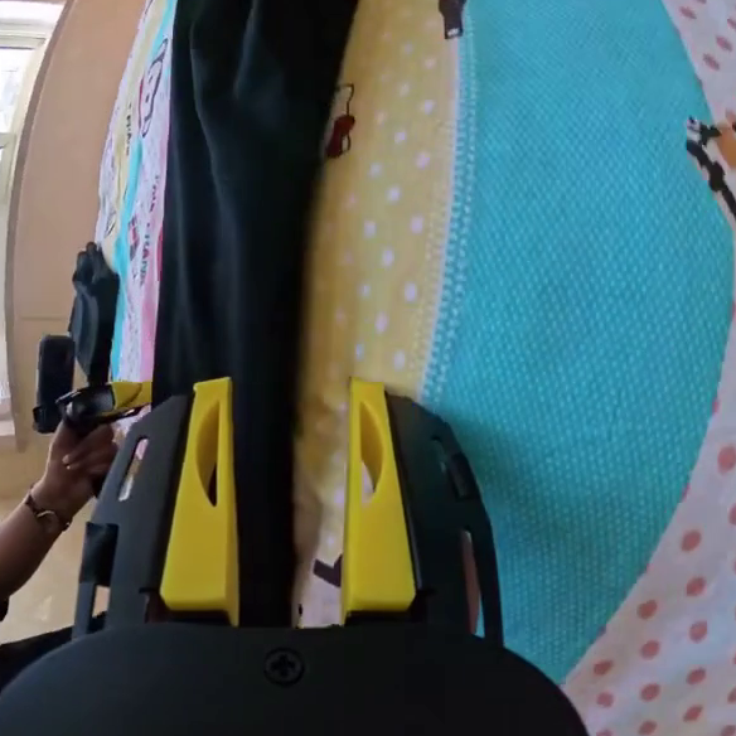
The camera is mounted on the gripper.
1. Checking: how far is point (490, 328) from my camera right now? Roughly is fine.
Around 10cm
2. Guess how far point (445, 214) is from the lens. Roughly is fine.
Around 11cm
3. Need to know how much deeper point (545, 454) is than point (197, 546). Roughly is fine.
Around 3cm
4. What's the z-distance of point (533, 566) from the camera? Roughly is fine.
Around 9cm
